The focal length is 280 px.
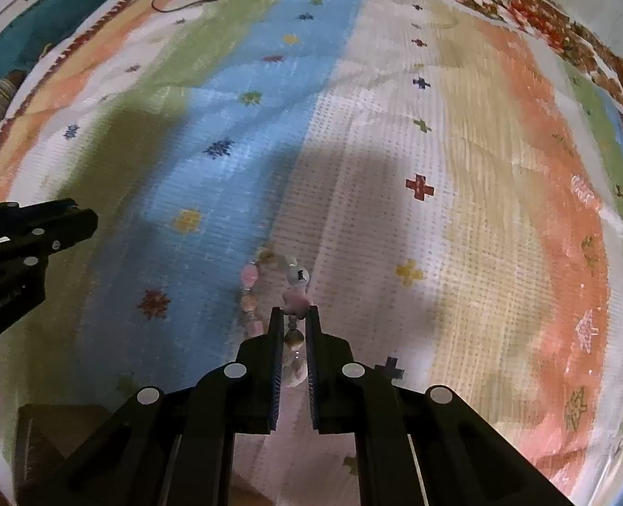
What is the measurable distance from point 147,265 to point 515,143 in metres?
0.311

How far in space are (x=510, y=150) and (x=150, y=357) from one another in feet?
1.022

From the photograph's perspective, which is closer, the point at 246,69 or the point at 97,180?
the point at 97,180

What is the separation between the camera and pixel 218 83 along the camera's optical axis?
0.211m

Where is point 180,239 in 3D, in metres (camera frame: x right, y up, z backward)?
(-0.083, 0.008, -0.165)

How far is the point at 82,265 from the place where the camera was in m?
0.154

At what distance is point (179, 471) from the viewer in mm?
40

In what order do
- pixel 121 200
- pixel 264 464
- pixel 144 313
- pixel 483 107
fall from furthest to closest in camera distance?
pixel 483 107, pixel 121 200, pixel 144 313, pixel 264 464

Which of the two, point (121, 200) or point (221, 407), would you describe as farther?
point (121, 200)

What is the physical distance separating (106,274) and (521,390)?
0.289 m

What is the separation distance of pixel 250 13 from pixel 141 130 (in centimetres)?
23.1

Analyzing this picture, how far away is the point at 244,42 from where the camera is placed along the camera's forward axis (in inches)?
9.30

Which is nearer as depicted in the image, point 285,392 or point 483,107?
point 285,392

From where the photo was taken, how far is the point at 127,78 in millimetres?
226

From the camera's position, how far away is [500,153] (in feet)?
0.607

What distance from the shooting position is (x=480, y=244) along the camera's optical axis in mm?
161

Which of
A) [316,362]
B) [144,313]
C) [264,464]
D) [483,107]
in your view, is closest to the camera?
[316,362]

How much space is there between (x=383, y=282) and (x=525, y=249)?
116 mm

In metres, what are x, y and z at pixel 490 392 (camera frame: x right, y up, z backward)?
(0.110, -0.085, -0.132)

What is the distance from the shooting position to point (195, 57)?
230 mm

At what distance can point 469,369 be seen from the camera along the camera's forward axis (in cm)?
13.7

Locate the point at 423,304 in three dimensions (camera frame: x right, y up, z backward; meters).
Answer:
(0.063, -0.029, -0.149)

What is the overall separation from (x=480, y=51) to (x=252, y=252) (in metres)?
0.376
